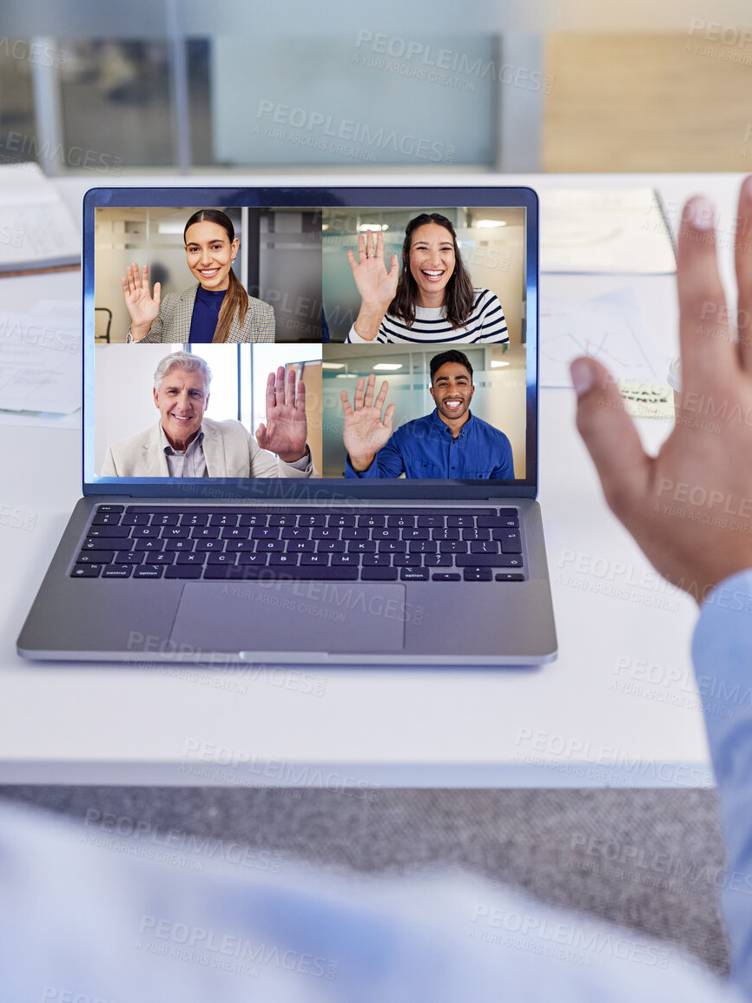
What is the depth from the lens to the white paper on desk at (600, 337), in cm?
130.9
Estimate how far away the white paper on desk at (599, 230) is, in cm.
157.9
